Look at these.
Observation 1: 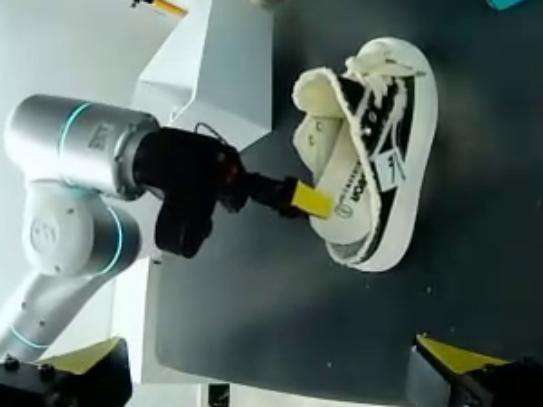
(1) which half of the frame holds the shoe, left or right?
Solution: Right
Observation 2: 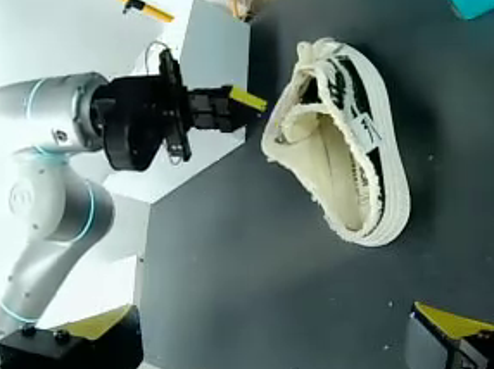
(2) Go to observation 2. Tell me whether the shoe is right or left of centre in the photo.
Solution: Right
